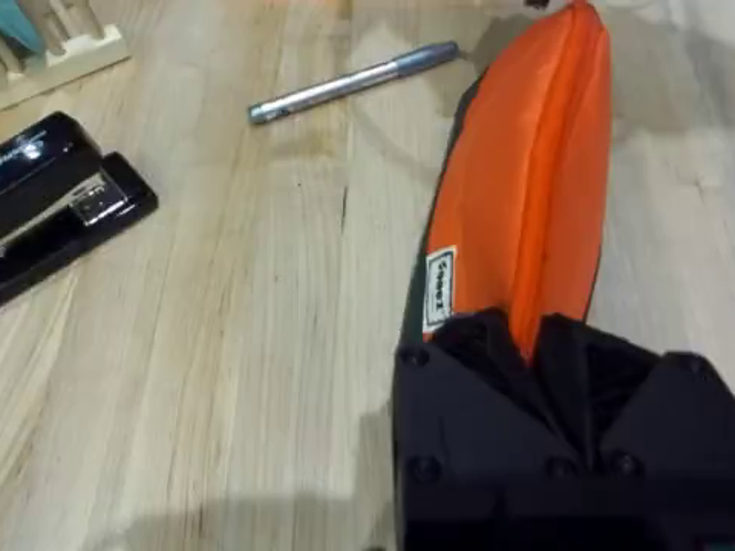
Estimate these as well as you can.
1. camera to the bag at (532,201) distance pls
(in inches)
8.5in
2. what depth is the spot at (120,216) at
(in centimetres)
30.1cm
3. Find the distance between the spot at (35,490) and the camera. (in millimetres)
250mm
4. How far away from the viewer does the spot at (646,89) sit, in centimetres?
36.1cm
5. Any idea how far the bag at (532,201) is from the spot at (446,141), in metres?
0.135m
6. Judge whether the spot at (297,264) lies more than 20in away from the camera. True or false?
False
